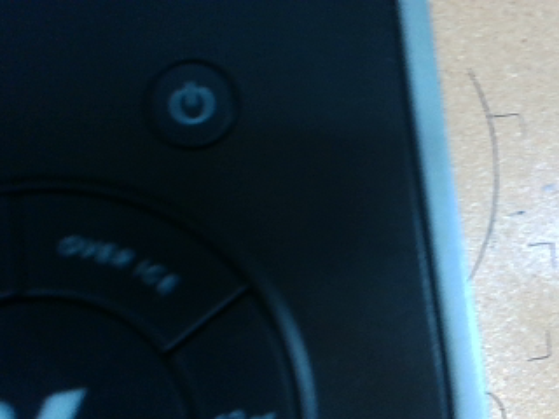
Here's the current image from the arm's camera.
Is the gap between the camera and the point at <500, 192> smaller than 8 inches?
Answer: No.
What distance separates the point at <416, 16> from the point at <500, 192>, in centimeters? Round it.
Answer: 35 centimeters.
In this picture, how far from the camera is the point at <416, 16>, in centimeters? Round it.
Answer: 8 centimeters.
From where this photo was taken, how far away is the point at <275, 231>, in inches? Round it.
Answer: 3 inches.
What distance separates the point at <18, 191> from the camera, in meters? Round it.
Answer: 0.07 meters.
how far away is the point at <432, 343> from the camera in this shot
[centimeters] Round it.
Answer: 7 centimeters.
